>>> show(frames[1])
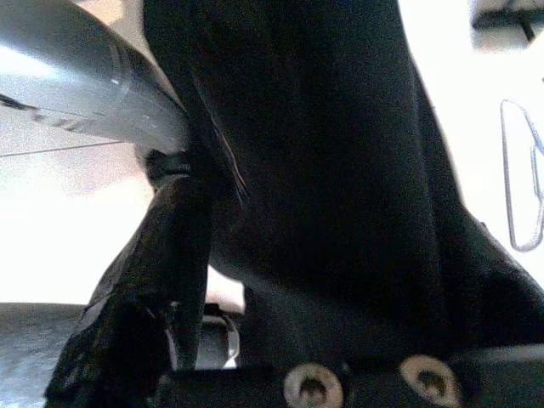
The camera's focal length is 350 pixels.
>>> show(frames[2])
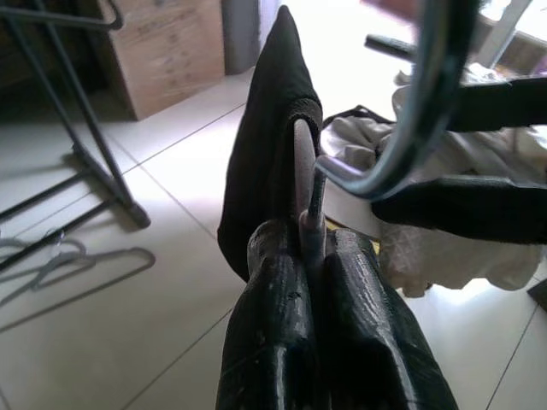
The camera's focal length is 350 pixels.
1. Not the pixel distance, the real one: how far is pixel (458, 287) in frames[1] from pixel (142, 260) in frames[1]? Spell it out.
six centimetres
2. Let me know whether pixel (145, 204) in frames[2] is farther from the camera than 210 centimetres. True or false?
false
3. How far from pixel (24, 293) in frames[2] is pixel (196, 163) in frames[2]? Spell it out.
fifty-four centimetres
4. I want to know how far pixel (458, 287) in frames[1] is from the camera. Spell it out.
six centimetres
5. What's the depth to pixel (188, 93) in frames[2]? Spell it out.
one hundred twenty-two centimetres
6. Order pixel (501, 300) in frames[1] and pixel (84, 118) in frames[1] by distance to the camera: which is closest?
pixel (501, 300) in frames[1]
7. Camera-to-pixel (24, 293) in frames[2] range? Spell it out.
seventy-nine centimetres
